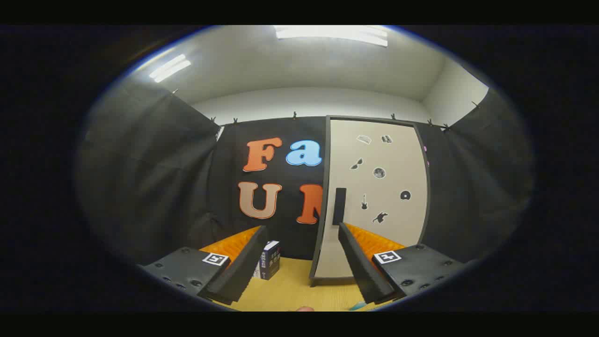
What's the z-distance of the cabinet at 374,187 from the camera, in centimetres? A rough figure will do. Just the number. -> 51
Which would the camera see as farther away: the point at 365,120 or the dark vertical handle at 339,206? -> point at 365,120
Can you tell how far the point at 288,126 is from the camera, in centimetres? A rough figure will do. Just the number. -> 124
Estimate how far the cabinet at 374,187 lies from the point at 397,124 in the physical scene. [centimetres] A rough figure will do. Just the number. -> 37
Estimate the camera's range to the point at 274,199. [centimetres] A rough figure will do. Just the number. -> 101
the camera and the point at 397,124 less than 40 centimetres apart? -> No.
